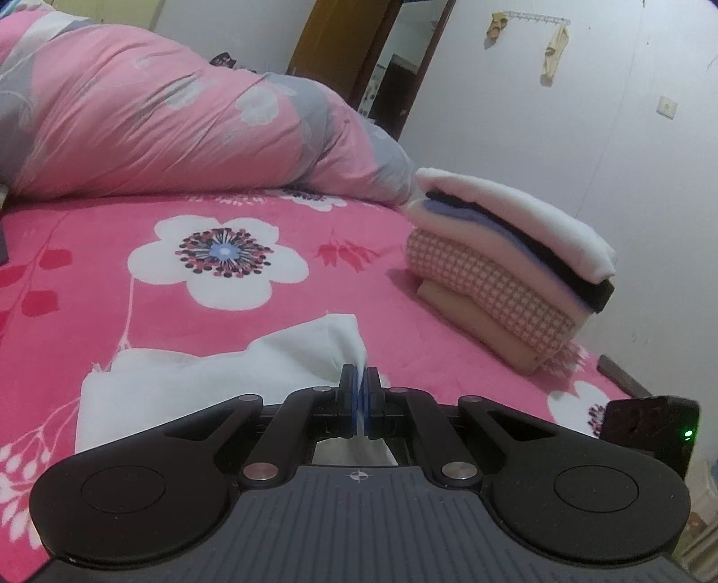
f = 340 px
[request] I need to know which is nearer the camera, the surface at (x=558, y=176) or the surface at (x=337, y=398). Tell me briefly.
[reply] The surface at (x=337, y=398) sits closer.
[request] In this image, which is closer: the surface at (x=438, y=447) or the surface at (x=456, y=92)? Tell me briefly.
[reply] The surface at (x=438, y=447).
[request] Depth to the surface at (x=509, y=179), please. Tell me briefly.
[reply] Approximately 52 inches.
